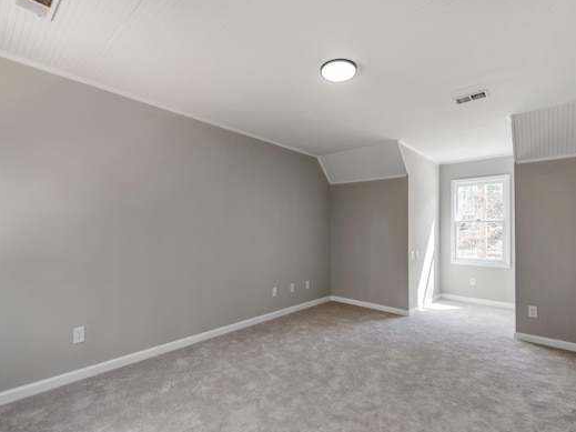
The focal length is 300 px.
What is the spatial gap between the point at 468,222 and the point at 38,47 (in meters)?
5.91

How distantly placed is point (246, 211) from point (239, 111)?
1267 millimetres

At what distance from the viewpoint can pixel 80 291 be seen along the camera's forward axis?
2622 millimetres

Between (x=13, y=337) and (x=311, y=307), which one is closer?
(x=13, y=337)

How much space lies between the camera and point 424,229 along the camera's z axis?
4.91 metres

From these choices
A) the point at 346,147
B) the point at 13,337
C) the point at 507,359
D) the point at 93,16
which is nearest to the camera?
the point at 93,16

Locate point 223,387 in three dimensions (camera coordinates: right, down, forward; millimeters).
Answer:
(-535, 1435, 2438)

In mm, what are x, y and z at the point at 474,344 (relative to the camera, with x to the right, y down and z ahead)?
(2117, 1464, 3221)

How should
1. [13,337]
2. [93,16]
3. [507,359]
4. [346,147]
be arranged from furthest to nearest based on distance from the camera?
[346,147], [507,359], [13,337], [93,16]

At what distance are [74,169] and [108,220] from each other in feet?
1.62

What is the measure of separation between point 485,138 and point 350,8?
3.21 meters

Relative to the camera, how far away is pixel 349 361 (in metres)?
2.88

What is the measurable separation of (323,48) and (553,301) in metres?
3.58

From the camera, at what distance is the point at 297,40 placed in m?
2.07

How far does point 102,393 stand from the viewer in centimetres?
236

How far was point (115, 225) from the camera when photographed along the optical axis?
2.86 m

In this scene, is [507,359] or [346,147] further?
[346,147]

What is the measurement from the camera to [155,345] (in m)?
3.05

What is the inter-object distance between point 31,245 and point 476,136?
193 inches

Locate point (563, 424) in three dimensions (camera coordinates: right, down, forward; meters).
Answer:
(1.85, 1.40, 1.84)

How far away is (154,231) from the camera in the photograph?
3.12 m

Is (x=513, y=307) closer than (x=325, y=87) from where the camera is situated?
No

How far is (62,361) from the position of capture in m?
2.51
